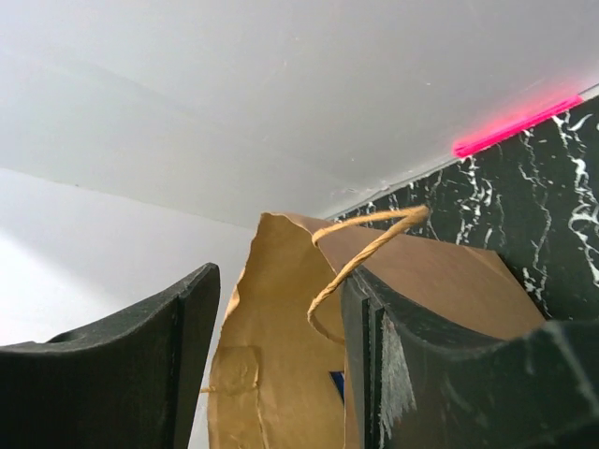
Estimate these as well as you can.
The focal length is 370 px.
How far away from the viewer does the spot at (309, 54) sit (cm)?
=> 42 centimeters
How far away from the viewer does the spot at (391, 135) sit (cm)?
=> 54 centimeters
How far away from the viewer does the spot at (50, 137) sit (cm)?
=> 66 centimeters
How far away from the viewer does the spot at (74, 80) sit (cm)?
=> 51 centimeters
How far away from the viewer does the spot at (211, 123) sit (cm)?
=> 57 centimeters
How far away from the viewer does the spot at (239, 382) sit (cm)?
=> 37 centimeters
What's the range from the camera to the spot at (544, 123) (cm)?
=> 43 centimeters
